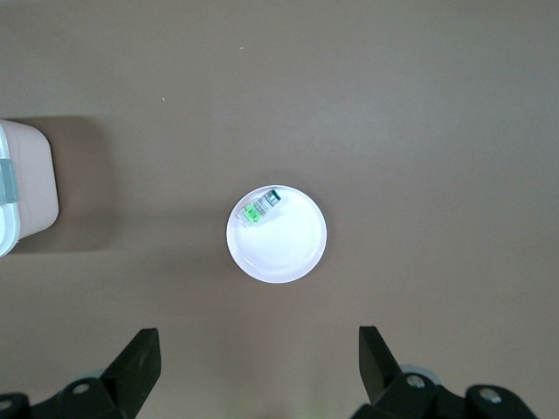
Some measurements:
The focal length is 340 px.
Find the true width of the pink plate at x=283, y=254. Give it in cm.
18.6

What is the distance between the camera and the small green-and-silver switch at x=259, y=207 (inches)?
23.9

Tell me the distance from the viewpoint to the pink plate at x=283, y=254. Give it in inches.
25.3

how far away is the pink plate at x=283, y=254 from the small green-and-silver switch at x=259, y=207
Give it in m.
0.105

